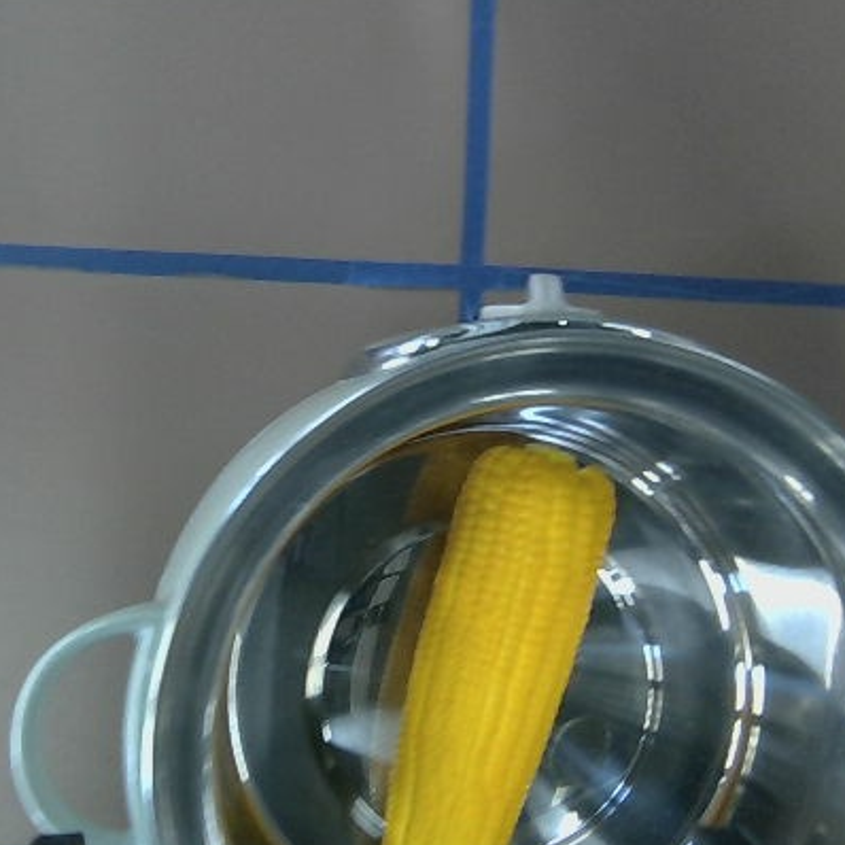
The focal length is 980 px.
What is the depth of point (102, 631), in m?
0.280
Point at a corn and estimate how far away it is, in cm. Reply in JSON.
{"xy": [506, 612], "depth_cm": 30.8}
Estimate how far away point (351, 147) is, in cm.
39.3
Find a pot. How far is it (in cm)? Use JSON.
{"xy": [771, 686], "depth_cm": 34.2}
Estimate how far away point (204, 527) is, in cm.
26.8
